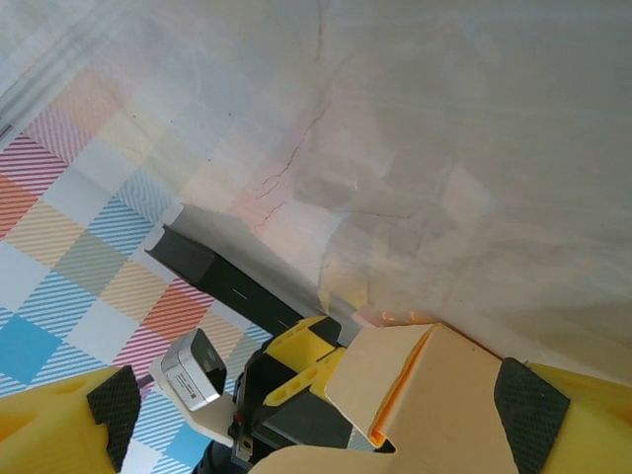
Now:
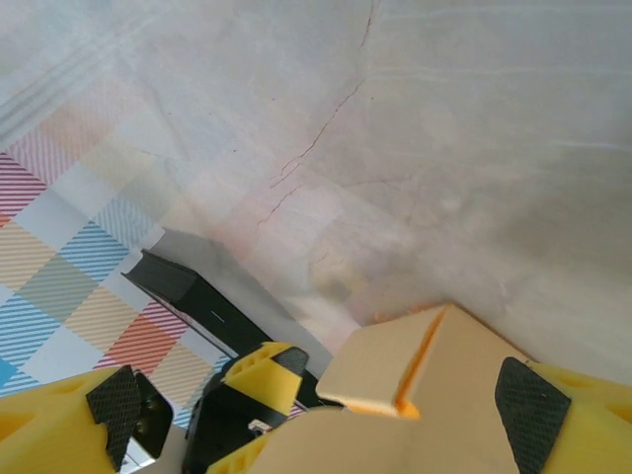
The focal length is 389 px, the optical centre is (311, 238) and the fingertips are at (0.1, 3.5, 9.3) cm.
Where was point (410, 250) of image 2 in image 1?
[416, 279]
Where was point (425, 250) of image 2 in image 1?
[426, 280]
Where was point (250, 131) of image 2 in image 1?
[217, 143]
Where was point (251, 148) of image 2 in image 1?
[224, 160]
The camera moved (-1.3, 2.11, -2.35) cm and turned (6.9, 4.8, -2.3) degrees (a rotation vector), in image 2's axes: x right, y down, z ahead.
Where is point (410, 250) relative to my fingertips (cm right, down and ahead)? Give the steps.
In image 1: (416, 279)
Lens distortion: small
Corrected for the turn = (416, 279) rotated by (-6.9, -4.8, 2.3) degrees = (381, 330)
Parallax in y = 330 − 250 = 80 px
Pixels from centre = 330 − 238 = 92 px
Depth = (focal length × move down − pixels from centre × move ahead) / parallax = (389 × 2.11 − 92 × (-2.35)) / 80 = (820.79 − (-216.2)) / 80 = 1036.99 / 80 = 13.0 cm
Right of the camera = (x − centre x) × depth / focal length = (410 − 311) × 13.0 / 389 = 3.3 cm
Down from the camera = (y − centre y) × depth / focal length = (250 − 238) × 13.0 / 389 = 0.4 cm
From the fingertips = (right, down, depth) − fingertips = (3.3, 0.4, 13.0) − (0.1, 3.5, 9.3) = (3.2, -3.1, 3.7) cm
Between the fingers? no
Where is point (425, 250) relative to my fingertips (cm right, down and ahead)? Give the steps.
In image 1: (426, 280)
Lens distortion: small
Corrected for the turn = (426, 280) rotated by (-6.9, -4.8, 2.3) degrees = (391, 331)
Parallax in y = 331 − 250 = 81 px
Pixels from centre = 331 − 238 = 93 px
Depth = (focal length × move down − pixels from centre × move ahead) / parallax = (389 × 2.11 − 93 × (-2.35)) / 81 = (820.79 − (-218.55)) / 81 = 1039.34 / 81 = 12.8 cm
Right of the camera = (x − centre x) × depth / focal length = (425 − 311) × 12.8 / 389 = 3.8 cm
Down from the camera = (y − centre y) × depth / focal length = (250 − 238) × 12.8 / 389 = 0.4 cm
From the fingertips = (right, down, depth) − fingertips = (3.8, 0.4, 12.8) − (0.1, 3.5, 9.3) = (3.7, -3.1, 3.5) cm
Between the fingers? no
